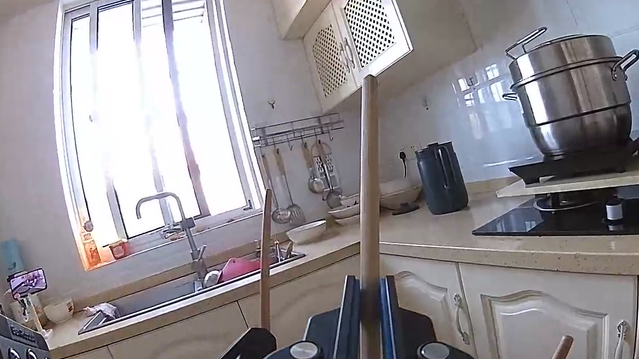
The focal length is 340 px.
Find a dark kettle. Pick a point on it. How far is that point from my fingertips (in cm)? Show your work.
Where the fingertips would meet: at (372, 294), depth ≈ 12.9 cm
Dark kettle: at (445, 191), depth ≈ 107.8 cm
Ahead = object depth - fingertip depth = 107.8 - 12.9 = 94.9 cm
Right of the fingertips ≈ 24.4 cm
Down from the fingertips ≈ -6.8 cm
Straight-line distance = √(ahead² + right² + down²) = √(94.9² + 24.4² + (-6.8)²) = 98.2 cm
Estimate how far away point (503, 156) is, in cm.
122.1
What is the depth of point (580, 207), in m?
0.633
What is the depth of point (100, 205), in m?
1.178
